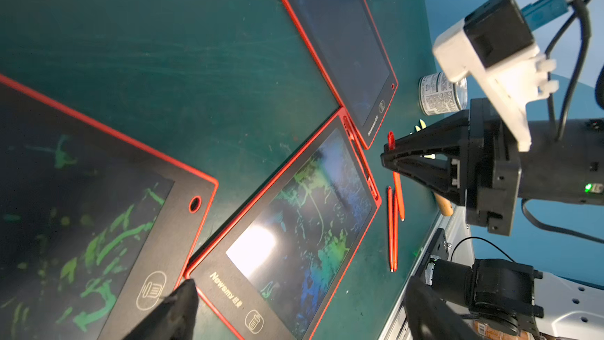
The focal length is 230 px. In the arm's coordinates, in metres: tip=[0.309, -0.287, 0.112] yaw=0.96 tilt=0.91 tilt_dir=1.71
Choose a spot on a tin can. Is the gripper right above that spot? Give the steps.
Tin can: pixel (439, 95)
Where the gripper would land: (209, 234)
Error right in the picture ≈ 0.380 m
Error up in the picture ≈ 0.166 m
Picture right, in the arm's axes = (cos(yaw), sin(yaw)) = (cos(0.96), sin(0.96)) = (0.574, 0.819)
Picture up, in the arm's axes = (-sin(yaw), cos(yaw)) = (-0.819, 0.574)
Move = error right * picture right + error up * picture up = 0.380 * (0.574, 0.819) + 0.166 * (-0.819, 0.574) = (0.082, 0.407) m
Goal = tip + move = (0.309, -0.287) + (0.082, 0.407) = (0.391, 0.120) m
Length of the move = sqrt(0.082^2 + 0.407^2) = 0.415 m
Lined up (within 0.02 m)? 0.415 >= 0.02, so no
